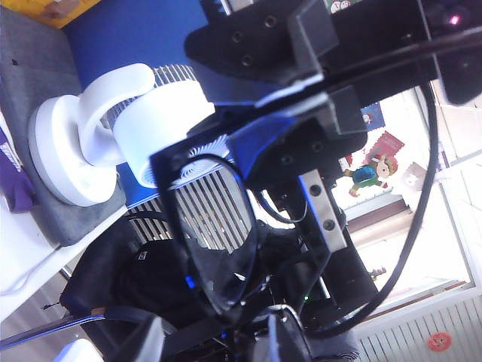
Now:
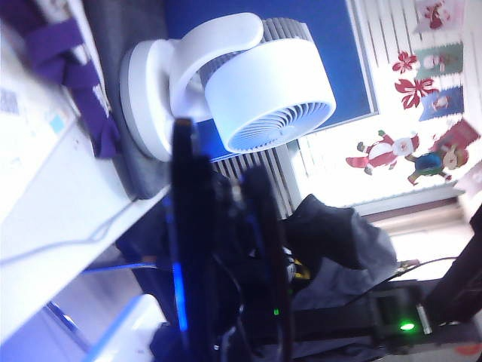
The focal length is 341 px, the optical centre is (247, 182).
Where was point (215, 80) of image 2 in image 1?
[119, 124]
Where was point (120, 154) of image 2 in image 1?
[37, 206]
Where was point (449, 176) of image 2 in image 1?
[385, 184]
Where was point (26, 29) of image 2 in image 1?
out of view
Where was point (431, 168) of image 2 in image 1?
[368, 179]
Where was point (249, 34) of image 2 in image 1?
[140, 81]
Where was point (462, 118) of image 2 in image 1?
[385, 131]
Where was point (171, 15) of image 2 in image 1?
[83, 73]
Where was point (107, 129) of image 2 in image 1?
[20, 183]
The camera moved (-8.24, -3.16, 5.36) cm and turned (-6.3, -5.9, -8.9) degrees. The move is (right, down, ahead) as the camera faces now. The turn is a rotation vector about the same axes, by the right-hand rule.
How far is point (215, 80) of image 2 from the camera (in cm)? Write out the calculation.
Same point in image 1: (119, 124)
Lens distortion: small
With the camera's turn undone = (119, 124) rotated by (6.3, 5.9, 8.9) degrees = (168, 71)
Parallax in x = 168 - 215 = -47 px
Pixels from centre = 168 - 247 = -79 px
Depth = (focal length · move right - pixels from centre · move ahead) / parallax = (341 · (-8.24) - (-79) · 5.36) / (-47) = (-2809.84 - (-423.44)) / (-47) = -2386.4 / (-47) = 50.8 cm
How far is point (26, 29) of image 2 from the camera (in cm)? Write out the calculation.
Same point in image 1: out of view, so can't triangulate
Depth by eye ≈ 42.4 cm
